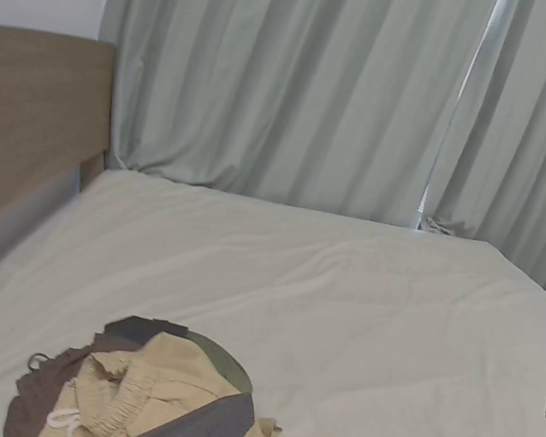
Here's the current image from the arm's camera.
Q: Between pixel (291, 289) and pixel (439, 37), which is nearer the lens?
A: pixel (291, 289)
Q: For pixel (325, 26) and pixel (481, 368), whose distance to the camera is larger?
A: pixel (325, 26)
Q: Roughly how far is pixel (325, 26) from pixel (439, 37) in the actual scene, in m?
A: 0.496
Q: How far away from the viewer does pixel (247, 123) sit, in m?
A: 1.292
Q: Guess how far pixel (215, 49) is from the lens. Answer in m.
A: 1.179
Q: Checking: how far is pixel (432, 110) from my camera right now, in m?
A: 1.278
